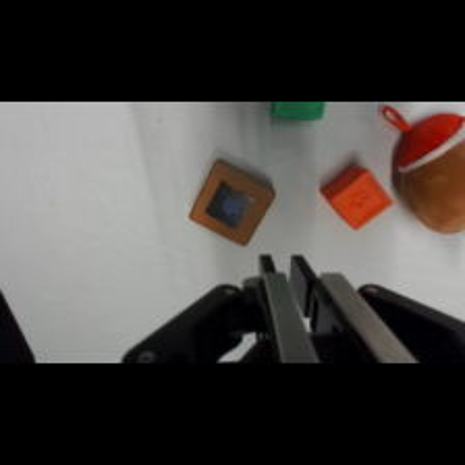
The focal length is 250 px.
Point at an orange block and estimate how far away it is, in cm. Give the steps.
Location: (356, 194)
Endpoints: (341, 177), (374, 217)
Apparent span = √((374 - 341)² + (217 - 177)²) = 52 px
Actual span ≈ 6.6 cm
Depth = focal length · actual span / apparent span = 250 · 6.6 / 52 = 31.7 cm
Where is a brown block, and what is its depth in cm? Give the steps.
Location: (231, 202)
Endpoints: (218, 233), (247, 173)
Apparent span = √((247 - 218)² + (233 - 173)²) = 67 px
Actual span ≈ 9.0 cm
Depth = focal length · actual span / apparent span = 250 · 9.0 / 67 = 33.6 cm
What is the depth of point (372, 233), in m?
0.380
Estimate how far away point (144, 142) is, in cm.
35.0
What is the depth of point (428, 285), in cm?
40.5
